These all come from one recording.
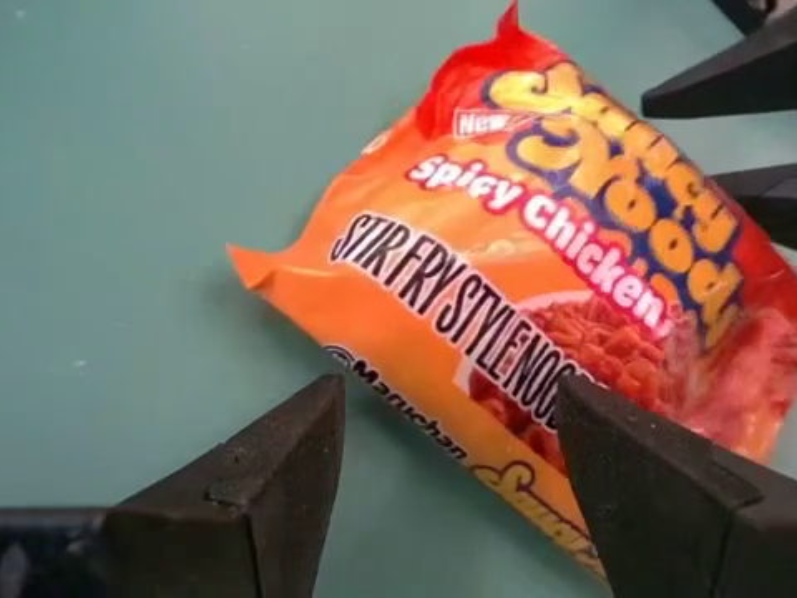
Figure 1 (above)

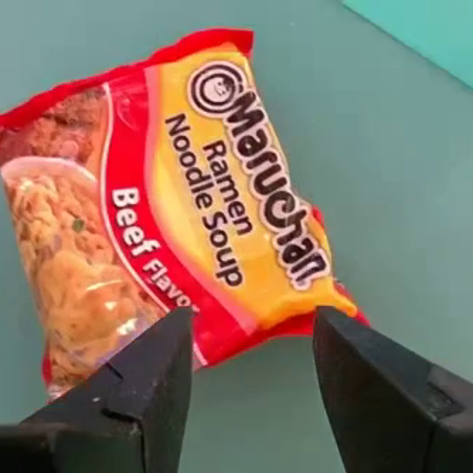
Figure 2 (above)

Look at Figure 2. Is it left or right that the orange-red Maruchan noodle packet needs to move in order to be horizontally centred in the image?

Right

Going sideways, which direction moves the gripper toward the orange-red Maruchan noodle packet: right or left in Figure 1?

Right

